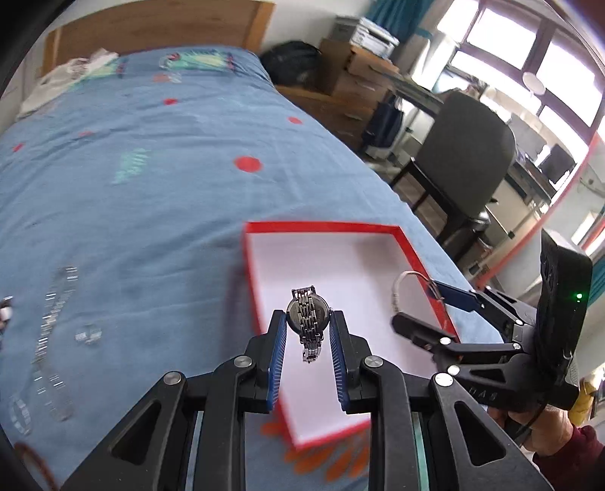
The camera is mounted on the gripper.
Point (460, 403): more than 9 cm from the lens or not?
No.
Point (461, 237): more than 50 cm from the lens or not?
Yes.
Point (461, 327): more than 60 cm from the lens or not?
No.
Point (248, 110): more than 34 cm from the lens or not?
Yes.
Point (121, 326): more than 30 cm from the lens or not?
No.
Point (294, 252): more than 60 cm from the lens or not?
No.
